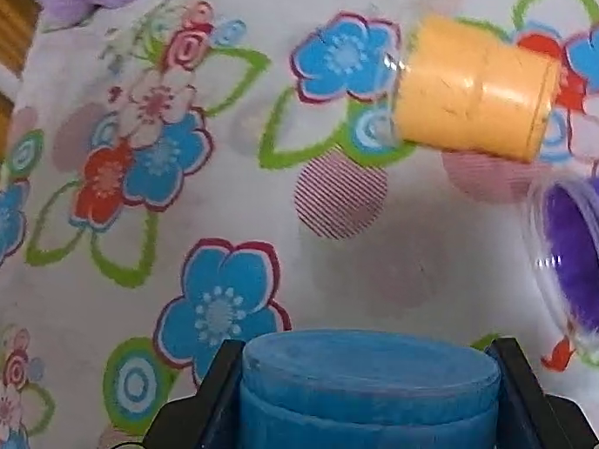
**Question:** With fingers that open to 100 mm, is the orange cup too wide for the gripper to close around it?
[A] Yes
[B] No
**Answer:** [B]

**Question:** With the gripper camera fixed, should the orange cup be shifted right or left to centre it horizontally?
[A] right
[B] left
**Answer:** [B]

